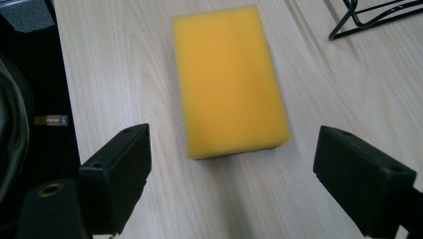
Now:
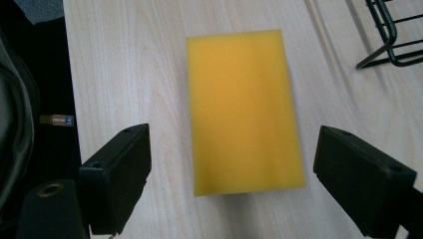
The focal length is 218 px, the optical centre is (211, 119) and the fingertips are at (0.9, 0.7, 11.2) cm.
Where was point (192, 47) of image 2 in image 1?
[176, 26]
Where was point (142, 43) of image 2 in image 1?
[130, 32]
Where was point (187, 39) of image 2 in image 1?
[171, 19]
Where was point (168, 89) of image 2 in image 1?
[157, 70]
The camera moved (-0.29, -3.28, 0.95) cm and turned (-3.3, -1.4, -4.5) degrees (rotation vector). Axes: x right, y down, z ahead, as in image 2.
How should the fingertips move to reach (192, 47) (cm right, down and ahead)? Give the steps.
Match in image 1: (176, 26)
Lens distortion: small
Corrected for the turn = (176, 26) rotated by (3.3, 1.4, 4.5) degrees = (189, 9)
Shift in y = 9 - 47 = -38 px
Pixels from centre = 9 - 119 = -110 px
Depth = (focal length · move down - pixels from centre · move ahead) / shift = (218 · (-3.28) - (-110) · 0.95) / (-38) = (-715.04 - (-104.5)) / (-38) = -610.54 / (-38) = 16.1 cm
Right of the camera = (x - centre x) · depth / focal length = (192 - 211) · 16.1 / 218 = -1.4 cm
Down from the camera = (y - centre y) · depth / focal length = (47 - 119) · 16.1 / 218 = -5.3 cm
Offset = (right, down, depth) - fingertips = (-1.4, -5.3, 16.1) - (0.9, 0.7, 11.2) = (-2.3, -6.0, 4.9) cm
Is that point where the fingertips would close? no
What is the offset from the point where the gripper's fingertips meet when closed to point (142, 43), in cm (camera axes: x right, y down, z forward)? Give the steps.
Match in image 1: (130, 32)
Lens distortion: small
Corrected for the turn = (130, 32) rotated by (3.3, 1.4, 4.5) degrees = (142, 12)
Shift in y = 12 - 43 = -31 px
Pixels from centre = 12 - 119 = -107 px
Depth = (focal length · move down - pixels from centre · move ahead) / shift = (218 · (-3.28) - (-107) · 0.95) / (-31) = (-715.04 - (-101.65)) / (-31) = -613.39 / (-31) = 19.8 cm
Right of the camera = (x - centre x) · depth / focal length = (142 - 211) · 19.8 / 218 = -6.3 cm
Down from the camera = (y - centre y) · depth / focal length = (43 - 119) · 19.8 / 218 = -6.9 cm
Offset = (right, down, depth) - fingertips = (-6.3, -6.9, 19.8) - (0.9, 0.7, 11.2) = (-7.2, -7.6, 8.6) cm
Is that point where the fingertips would close? no
